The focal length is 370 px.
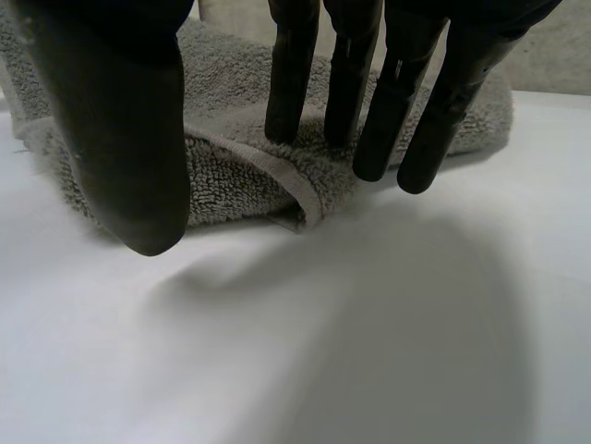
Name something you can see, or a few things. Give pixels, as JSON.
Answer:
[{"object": "towel", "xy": [248, 166]}]

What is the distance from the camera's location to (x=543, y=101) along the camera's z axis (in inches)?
18.66

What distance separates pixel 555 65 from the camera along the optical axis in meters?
0.519

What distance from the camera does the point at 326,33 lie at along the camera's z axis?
2.289ft

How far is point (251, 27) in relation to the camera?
2.567ft

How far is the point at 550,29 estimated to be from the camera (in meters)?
0.508
